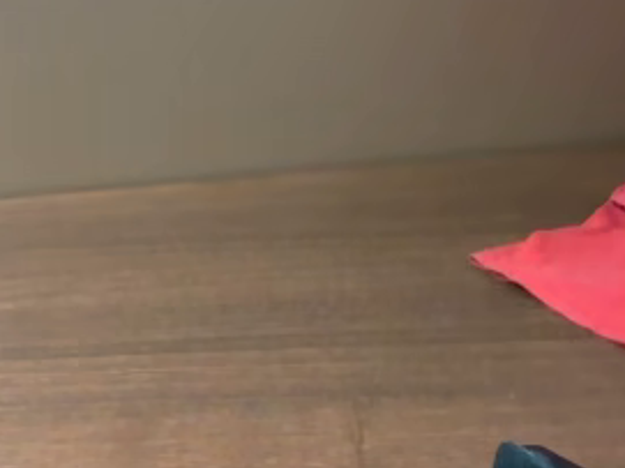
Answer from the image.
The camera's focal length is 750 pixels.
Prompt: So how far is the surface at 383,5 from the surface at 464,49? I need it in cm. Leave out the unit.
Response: 7.4

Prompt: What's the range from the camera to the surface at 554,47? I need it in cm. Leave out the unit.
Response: 61.3

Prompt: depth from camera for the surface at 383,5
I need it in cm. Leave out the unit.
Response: 57.3

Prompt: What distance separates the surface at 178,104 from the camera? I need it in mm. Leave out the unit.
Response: 587

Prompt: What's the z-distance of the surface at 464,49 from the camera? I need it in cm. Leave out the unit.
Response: 60.2

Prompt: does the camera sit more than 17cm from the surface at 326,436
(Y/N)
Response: Y

